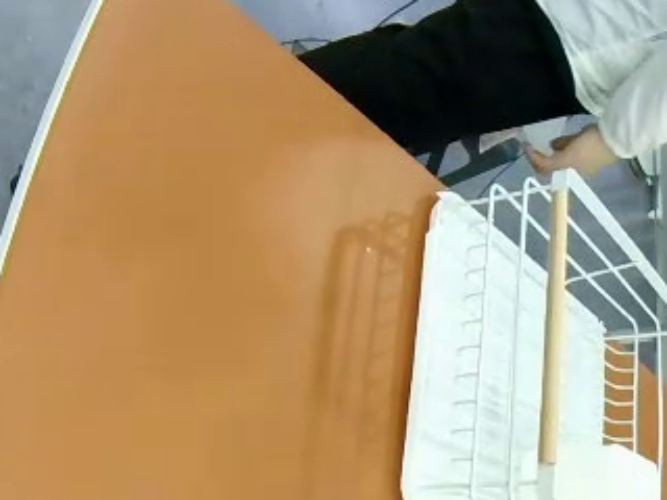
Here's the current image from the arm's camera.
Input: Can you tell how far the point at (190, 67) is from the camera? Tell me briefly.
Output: It's about 521mm away.
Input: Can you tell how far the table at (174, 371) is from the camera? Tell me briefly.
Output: It's about 465mm away.
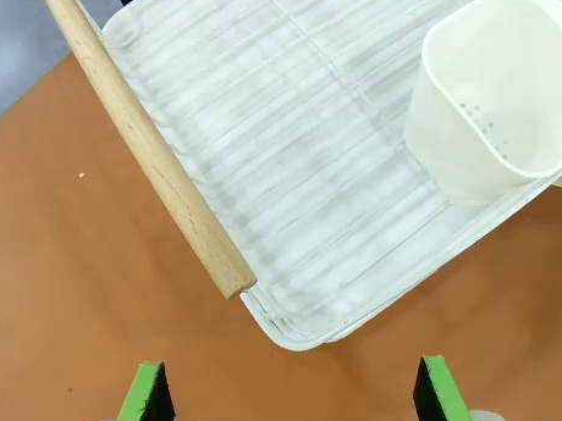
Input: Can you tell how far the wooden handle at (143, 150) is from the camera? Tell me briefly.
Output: It's about 179mm away.
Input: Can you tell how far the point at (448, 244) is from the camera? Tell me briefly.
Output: It's about 283mm away.
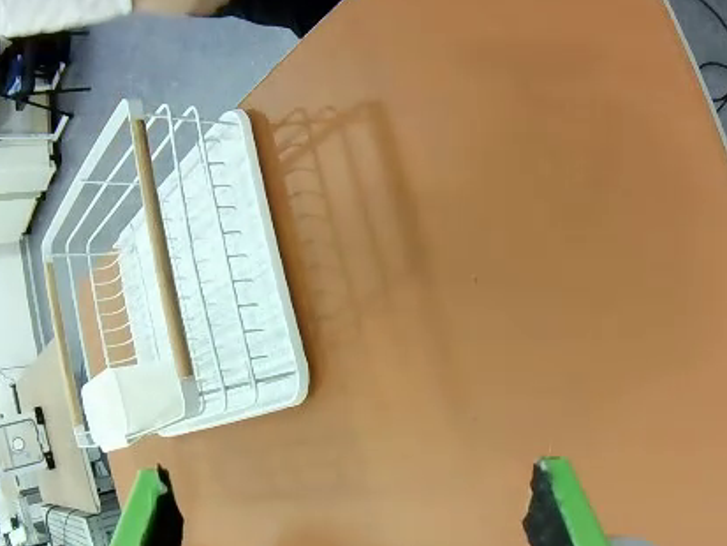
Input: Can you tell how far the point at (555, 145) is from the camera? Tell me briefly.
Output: It's about 398mm away.
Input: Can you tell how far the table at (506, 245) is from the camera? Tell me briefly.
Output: It's about 433mm away.
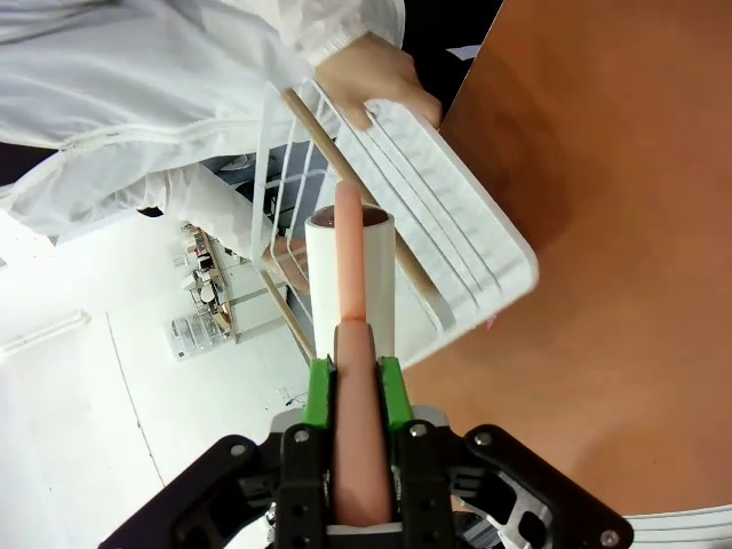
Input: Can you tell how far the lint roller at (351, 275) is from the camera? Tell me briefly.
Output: It's about 171mm away.
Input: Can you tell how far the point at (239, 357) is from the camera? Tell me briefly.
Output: It's about 4772mm away.
